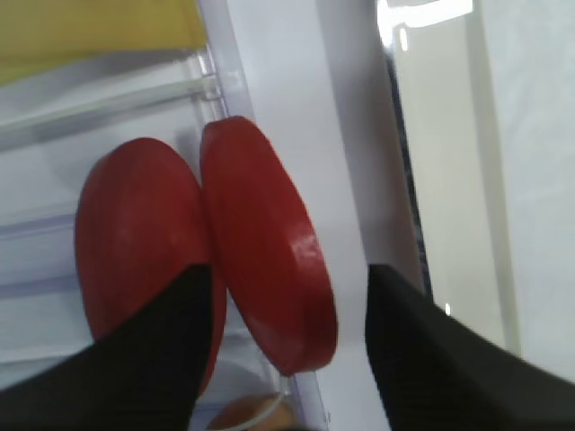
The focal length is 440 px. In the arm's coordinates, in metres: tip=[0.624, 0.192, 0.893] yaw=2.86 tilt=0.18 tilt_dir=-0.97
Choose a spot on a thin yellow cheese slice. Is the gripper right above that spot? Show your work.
Thin yellow cheese slice: pixel (98, 32)
Spot straight below the gripper: (292, 296)
Offset right in the picture ≈ -0.057 m
Offset up in the picture ≈ 0.070 m
Picture right, in the arm's axes = (cos(yaw), sin(yaw)) = (cos(2.86), sin(2.86)) = (-0.961, 0.278)
Picture up, in the arm's axes = (-sin(yaw), cos(yaw)) = (-0.278, -0.961)
Move = offset right × picture right + offset up × picture up = -0.057 × (-0.961, 0.278) + 0.070 × (-0.278, -0.961) = (0.035, -0.083) m
New position = tip + move = (0.624, 0.192) + (0.035, -0.083) = (0.659, 0.109) m
Distance to move = √(0.035² + (-0.083)²) = 0.090 m
Lined up (within 0.02 m)? 0.090 ≥ 0.02, so no
